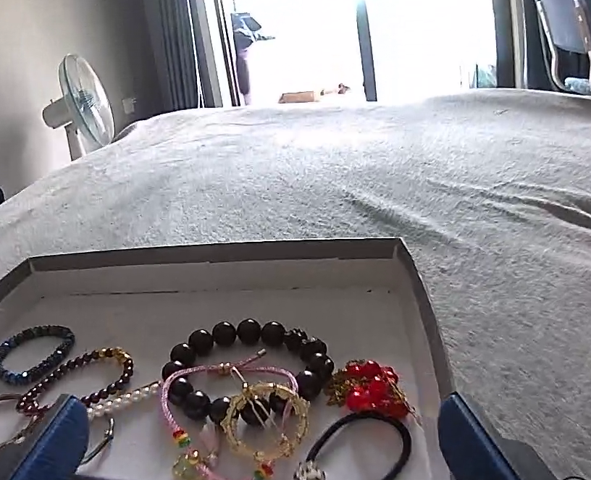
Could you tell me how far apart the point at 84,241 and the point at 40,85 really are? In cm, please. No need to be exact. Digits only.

169

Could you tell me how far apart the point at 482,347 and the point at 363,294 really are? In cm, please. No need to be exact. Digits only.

9

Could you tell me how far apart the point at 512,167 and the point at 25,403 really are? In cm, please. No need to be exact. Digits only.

55

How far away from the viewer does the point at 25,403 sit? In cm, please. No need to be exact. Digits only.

21

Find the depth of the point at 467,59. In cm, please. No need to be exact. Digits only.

231

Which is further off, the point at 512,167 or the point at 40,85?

point at 40,85

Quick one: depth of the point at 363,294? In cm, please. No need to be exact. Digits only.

29

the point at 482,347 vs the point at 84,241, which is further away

point at 84,241

